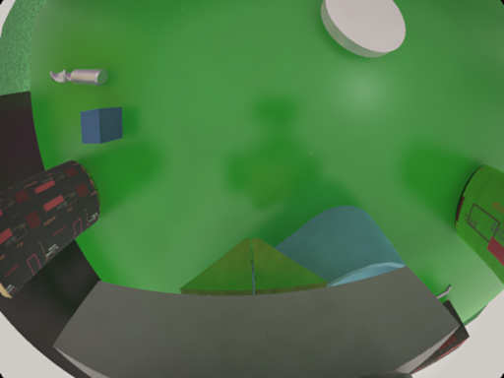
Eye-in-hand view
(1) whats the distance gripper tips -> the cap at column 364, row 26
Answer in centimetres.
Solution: 13.3
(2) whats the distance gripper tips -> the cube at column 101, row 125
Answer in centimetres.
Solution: 11.6
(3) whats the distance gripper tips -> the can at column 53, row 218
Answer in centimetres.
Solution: 14.0
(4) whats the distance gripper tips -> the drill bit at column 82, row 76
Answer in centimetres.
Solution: 16.8
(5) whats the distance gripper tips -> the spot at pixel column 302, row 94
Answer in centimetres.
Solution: 8.6
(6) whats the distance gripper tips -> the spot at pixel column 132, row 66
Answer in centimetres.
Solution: 13.7
